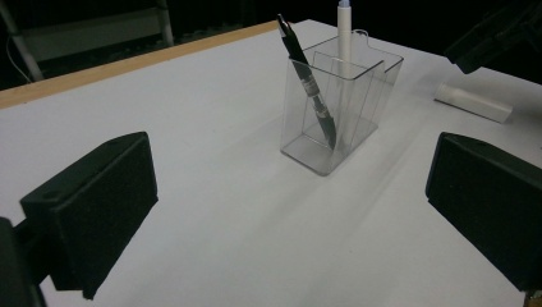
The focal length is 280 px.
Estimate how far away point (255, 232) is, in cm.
22.0
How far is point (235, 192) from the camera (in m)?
0.251
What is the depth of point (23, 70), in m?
1.397
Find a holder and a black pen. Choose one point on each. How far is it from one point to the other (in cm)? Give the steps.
Holder: pixel (354, 82), depth ≈ 21.1 cm
Black pen: pixel (290, 41), depth ≈ 22.2 cm
Gap across the image ≈ 6.0 cm
Depth gap = 22.2 - 21.1 = 1.1 cm
Total distance = √(gap across the image² + depth gap²) = √(6.0² + 1.1²) = 6.1 cm
